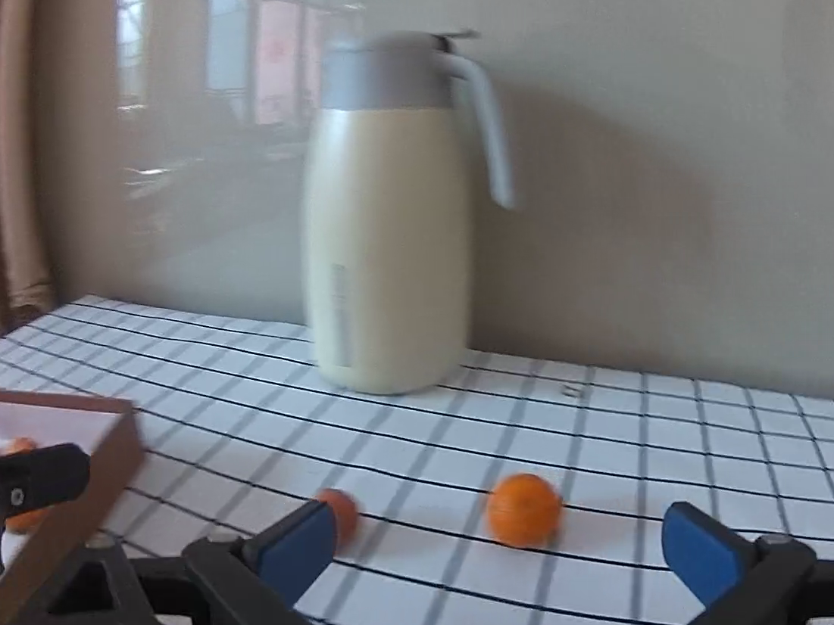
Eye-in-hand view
The segment joining the cream thermos jug near (386, 176) and the orange near (521, 508) has a length of nine inches.
The cream thermos jug is at a depth of fifteen inches.
